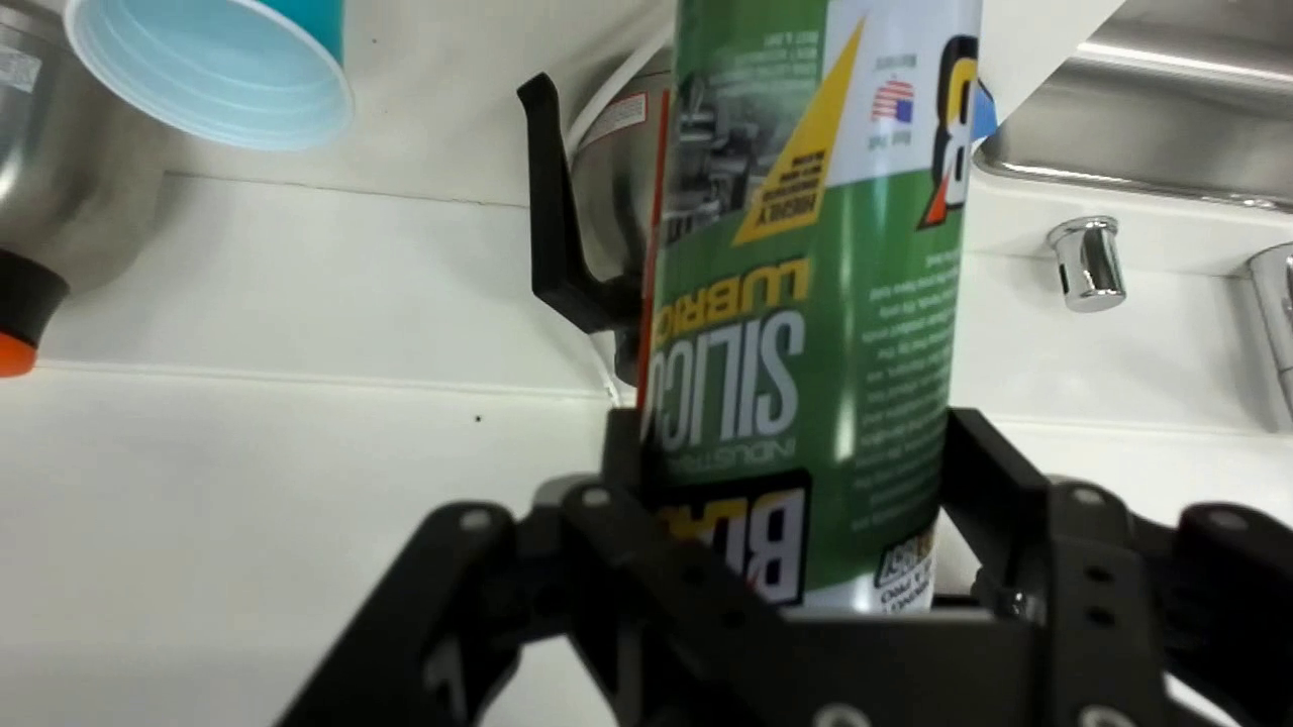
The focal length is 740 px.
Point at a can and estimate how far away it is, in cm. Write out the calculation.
Location: (796, 354)
Edge pixels: (653, 282), (954, 308)
Size in the image = √((954 − 653)² + (308 − 282)²) = 302 px
Physical size ≈ 5.6 cm
Distance = focal length × physical size ÷ size in the image = 740 × 5.6 ÷ 302 = 13.7 cm
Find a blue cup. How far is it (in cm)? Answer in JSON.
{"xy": [222, 64], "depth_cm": 31.3}
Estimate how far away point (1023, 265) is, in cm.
67.8
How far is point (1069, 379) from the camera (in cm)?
64.9
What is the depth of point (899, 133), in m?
0.127
